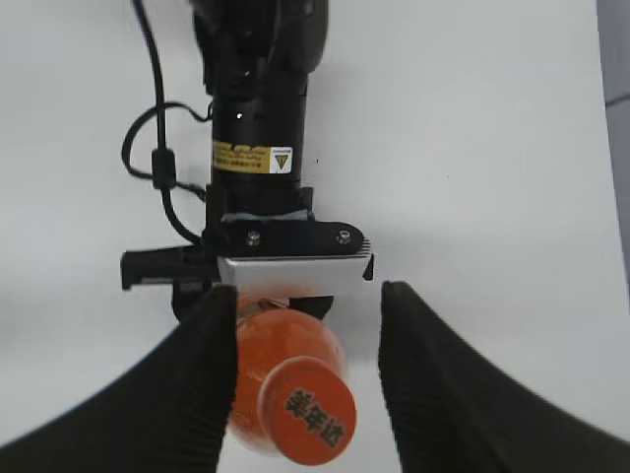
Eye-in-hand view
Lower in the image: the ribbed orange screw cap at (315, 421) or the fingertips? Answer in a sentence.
In the image, the ribbed orange screw cap at (315, 421) appears lower than the fingertips.
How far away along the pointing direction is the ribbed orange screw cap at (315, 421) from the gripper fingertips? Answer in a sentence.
The forward distance from the fingertips along the gripper's axis to the ribbed orange screw cap at (315, 421) is 0.8 centimeters.
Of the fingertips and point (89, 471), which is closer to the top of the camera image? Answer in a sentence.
The fingertips are closer to the top edge than point (89, 471).
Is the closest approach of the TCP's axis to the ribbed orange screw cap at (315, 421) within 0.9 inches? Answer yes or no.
no
